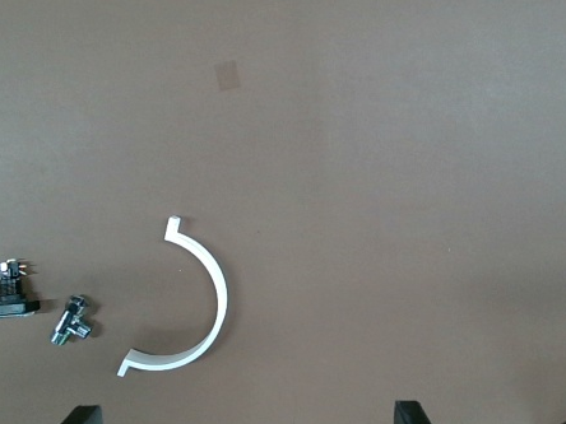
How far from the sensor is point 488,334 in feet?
1.846

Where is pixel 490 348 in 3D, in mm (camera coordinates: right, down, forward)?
(239, 158, 564)

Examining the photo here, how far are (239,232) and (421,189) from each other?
0.209 m

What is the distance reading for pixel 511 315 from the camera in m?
0.560

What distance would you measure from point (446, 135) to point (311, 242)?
0.190 m

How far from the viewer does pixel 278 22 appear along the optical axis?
53.9 centimetres

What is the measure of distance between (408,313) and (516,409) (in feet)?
0.573

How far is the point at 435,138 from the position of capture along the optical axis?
1.791 feet

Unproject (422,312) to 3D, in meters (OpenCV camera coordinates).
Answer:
(0.160, 0.116, 0.562)

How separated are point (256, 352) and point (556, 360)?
348mm

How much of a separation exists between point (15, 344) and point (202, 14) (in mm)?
436

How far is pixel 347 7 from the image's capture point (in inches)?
21.10

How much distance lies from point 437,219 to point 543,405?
25.6 cm

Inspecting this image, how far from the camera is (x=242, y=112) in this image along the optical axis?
547 mm

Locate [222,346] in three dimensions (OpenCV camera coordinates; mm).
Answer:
(-70, 157, 570)

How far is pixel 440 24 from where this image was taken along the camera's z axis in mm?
536

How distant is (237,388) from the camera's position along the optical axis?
57.4 centimetres

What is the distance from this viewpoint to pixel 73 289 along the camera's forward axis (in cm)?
56.7
